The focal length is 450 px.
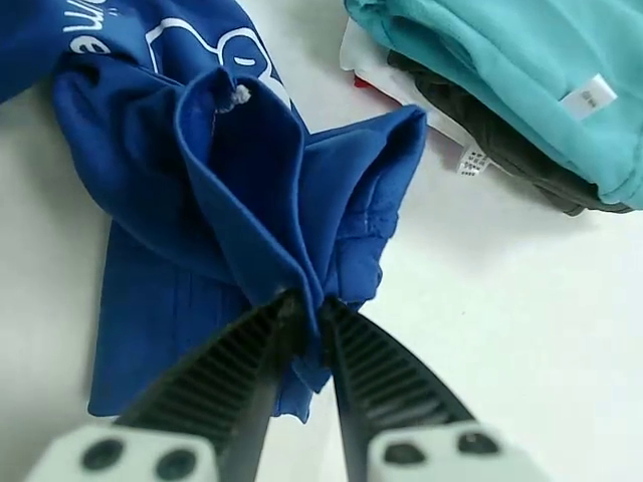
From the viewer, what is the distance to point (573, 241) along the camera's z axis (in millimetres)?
264

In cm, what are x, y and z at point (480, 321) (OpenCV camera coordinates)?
(8.2, 4.4, 25.0)

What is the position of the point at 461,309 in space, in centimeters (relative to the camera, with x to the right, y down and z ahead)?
(7.1, 3.7, 24.8)

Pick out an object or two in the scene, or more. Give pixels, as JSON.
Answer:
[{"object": "blue shirt", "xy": [241, 192]}]

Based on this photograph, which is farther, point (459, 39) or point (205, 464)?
point (459, 39)

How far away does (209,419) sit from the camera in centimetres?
8.5

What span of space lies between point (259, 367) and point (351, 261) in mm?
65

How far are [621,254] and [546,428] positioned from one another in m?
0.112

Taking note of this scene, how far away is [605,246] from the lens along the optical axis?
269 millimetres

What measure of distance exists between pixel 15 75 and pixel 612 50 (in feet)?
0.816

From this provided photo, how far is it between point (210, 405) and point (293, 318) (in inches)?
1.66

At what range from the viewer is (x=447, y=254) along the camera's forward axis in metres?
0.248

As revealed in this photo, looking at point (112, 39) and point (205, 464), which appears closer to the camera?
point (205, 464)

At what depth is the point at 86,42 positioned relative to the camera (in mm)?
180

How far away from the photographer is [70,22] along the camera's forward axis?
17.7 centimetres

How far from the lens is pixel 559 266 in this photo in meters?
0.262

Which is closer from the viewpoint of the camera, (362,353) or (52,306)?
(362,353)

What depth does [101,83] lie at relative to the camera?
182mm
